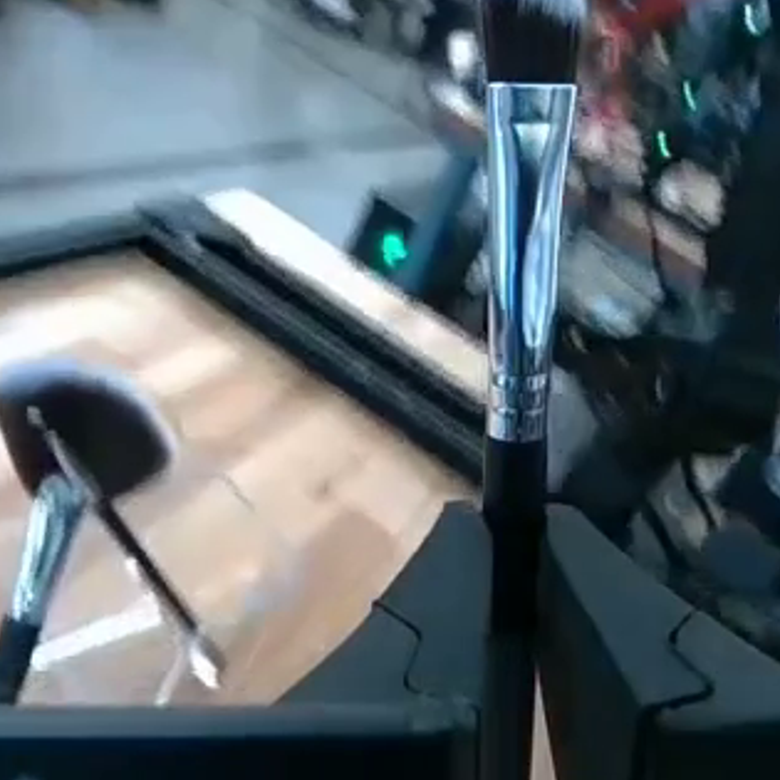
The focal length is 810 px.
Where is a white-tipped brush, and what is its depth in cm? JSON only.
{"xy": [528, 58], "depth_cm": 8.7}
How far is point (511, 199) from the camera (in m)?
0.090
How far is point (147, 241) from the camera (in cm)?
56.3
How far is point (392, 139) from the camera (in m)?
3.838
